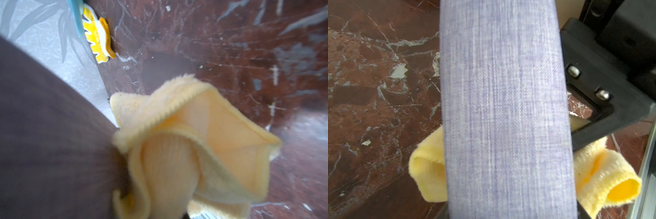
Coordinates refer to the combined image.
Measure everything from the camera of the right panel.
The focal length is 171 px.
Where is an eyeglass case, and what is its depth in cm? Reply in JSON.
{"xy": [508, 117], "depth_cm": 6.7}
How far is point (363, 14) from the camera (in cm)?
20.1
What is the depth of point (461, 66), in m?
0.071
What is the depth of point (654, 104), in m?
0.096
